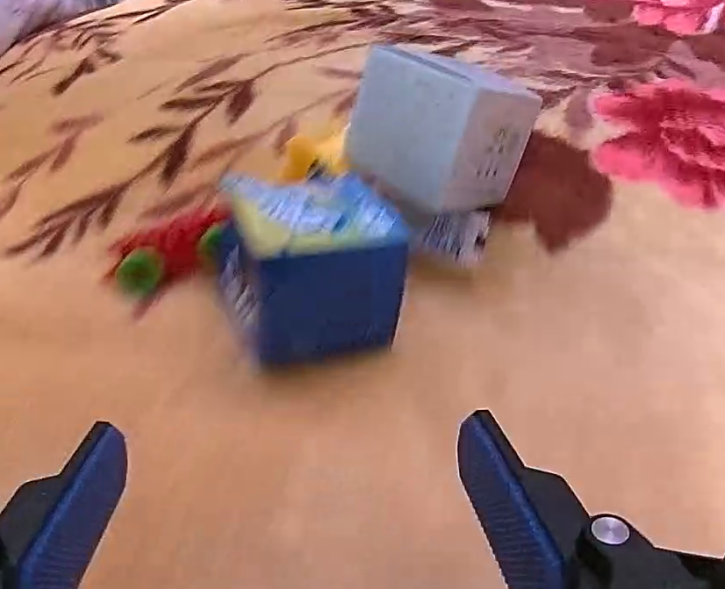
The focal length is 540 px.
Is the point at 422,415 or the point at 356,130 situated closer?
the point at 422,415

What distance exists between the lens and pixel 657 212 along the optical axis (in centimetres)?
24.8

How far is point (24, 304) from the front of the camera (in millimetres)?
224

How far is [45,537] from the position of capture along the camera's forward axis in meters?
0.068

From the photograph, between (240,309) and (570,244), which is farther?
(570,244)

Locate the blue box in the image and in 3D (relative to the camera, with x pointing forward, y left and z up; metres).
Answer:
[319,286], at (0.176, 0.014, 0.003)

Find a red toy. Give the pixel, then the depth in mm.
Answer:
[174, 250], 235 mm

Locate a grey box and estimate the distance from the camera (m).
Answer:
(441, 127), 0.215 m

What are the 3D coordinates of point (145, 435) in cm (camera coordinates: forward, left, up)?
(16.7, 7.2, -4.8)

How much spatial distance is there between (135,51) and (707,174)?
496 millimetres

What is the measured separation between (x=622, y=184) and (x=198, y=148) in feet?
0.835

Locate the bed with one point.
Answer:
(463, 513)

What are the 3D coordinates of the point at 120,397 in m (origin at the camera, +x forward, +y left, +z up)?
(0.179, 0.087, -0.038)

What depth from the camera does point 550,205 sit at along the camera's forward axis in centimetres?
26.1

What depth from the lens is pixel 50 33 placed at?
545 mm

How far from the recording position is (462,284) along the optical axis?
0.232 metres

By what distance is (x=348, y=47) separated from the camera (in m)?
0.395

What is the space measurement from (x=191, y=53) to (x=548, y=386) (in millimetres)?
411

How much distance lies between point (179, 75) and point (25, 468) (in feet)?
1.130

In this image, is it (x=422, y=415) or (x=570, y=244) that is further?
(x=570, y=244)

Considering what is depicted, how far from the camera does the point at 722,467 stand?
0.463 feet
